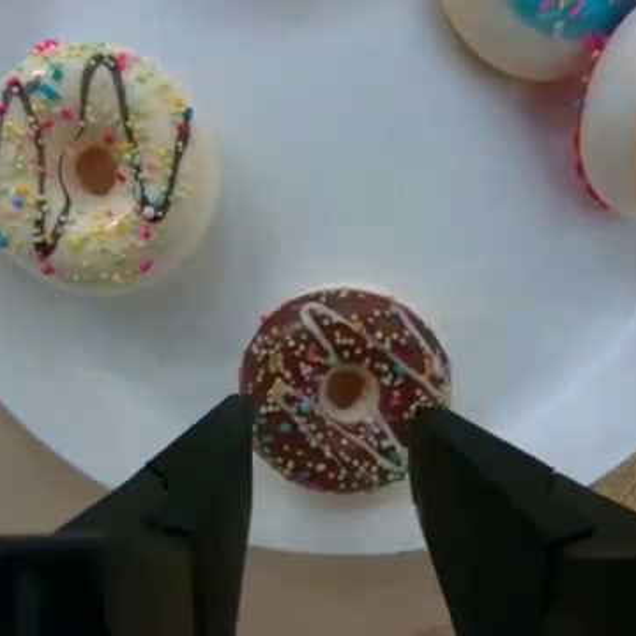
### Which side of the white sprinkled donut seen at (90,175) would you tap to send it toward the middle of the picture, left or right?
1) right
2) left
2) left

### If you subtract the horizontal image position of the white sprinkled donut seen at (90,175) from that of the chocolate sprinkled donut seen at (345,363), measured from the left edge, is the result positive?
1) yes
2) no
1) yes

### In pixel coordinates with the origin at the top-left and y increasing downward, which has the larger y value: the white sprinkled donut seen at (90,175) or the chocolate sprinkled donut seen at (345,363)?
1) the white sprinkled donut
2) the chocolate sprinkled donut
2) the chocolate sprinkled donut

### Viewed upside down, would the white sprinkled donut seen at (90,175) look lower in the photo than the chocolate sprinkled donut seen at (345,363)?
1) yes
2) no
1) yes

